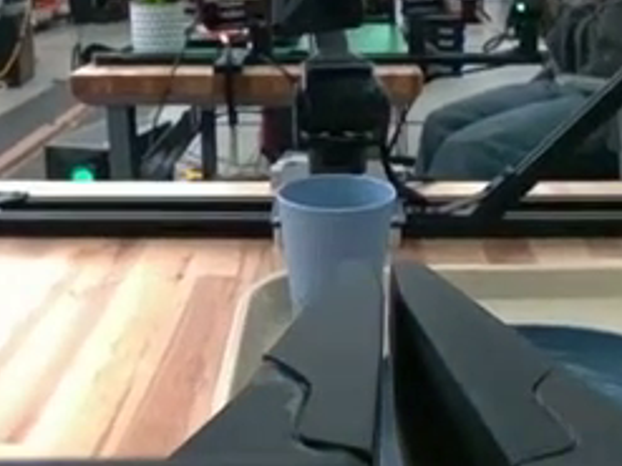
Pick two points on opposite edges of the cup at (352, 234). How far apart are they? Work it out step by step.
True size ≈ 7.2 cm
Edge pixels: (283, 246), (390, 228)
Size in pixels = sqrt((390 - 283)^2 + (246 - 228)^2) = 109 px
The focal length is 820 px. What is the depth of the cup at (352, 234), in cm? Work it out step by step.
Depth = focal length * true size / size in pixels = 820 * 7.2 / 109 = 54.2 cm
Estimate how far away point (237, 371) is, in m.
0.51
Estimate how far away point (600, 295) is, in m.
0.64
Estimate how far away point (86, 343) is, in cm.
58.1
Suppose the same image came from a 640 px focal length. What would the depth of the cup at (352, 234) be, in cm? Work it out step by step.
Depth = focal length * true size / size in pixels = 640 * 7.2 / 109 = 42.3 cm
